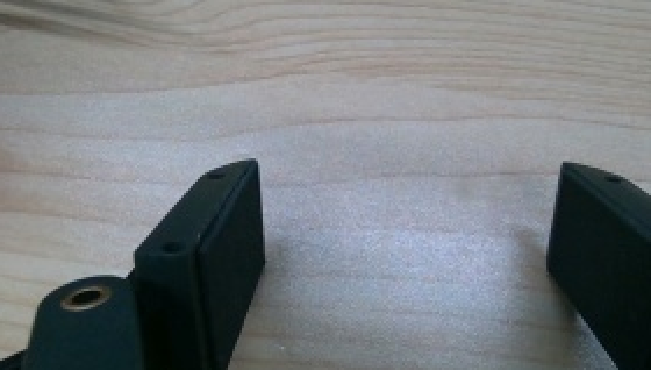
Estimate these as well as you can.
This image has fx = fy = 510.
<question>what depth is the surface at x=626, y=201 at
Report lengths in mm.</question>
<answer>Its depth is about 74 mm.</answer>
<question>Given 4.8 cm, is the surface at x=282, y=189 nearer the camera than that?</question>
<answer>No.</answer>
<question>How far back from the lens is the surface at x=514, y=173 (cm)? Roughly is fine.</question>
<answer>11 cm, roughly.</answer>
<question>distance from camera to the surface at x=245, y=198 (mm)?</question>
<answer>Roughly 85 mm from the viewpoint.</answer>
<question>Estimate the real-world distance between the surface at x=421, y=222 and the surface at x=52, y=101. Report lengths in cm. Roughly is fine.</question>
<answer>Roughly 10 cm.</answer>
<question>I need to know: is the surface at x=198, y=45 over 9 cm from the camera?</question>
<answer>Yes.</answer>
